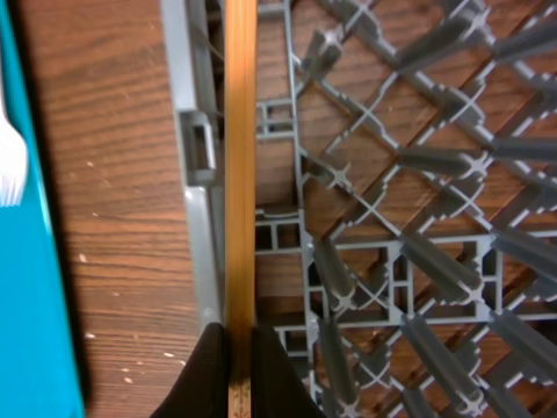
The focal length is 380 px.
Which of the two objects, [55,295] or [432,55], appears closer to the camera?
[432,55]

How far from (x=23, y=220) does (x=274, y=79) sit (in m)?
0.20

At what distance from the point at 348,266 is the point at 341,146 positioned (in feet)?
0.25

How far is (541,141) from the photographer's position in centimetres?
19.4

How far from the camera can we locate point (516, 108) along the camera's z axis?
235 millimetres

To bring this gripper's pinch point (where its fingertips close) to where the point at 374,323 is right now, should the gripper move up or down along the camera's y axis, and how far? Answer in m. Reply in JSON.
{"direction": "down", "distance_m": 0.038}

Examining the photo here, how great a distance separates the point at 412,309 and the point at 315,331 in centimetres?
6.2

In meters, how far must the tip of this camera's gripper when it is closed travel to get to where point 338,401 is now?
0.10

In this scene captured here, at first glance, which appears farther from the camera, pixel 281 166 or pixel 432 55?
pixel 281 166

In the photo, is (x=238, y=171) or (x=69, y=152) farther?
(x=69, y=152)

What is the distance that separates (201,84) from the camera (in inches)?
5.77

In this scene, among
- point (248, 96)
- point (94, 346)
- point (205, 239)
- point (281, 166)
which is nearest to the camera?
point (248, 96)

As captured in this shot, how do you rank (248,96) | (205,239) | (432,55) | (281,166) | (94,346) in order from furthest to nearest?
(94,346) > (281,166) > (432,55) > (205,239) > (248,96)

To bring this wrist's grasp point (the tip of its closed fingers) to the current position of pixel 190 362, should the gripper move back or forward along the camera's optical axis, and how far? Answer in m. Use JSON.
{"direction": "back", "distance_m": 0.024}

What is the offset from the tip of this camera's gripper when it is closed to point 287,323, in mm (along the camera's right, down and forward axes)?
(16, 40, 153)

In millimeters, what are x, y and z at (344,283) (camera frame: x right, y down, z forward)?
(29, 33, 171)

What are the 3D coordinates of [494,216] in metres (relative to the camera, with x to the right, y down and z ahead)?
(0.131, 0.005, 0.244)

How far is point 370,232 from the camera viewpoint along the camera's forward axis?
24.3cm

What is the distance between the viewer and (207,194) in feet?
0.48

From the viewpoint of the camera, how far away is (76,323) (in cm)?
26.5

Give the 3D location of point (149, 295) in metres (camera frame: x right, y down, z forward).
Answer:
(-0.093, 0.062, 0.261)

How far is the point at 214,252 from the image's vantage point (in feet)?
0.49

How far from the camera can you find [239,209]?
0.09m

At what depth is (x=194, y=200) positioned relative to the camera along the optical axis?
14.6cm

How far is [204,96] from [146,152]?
10.7cm

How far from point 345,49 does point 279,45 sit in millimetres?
40

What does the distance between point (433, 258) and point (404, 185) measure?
0.06 metres
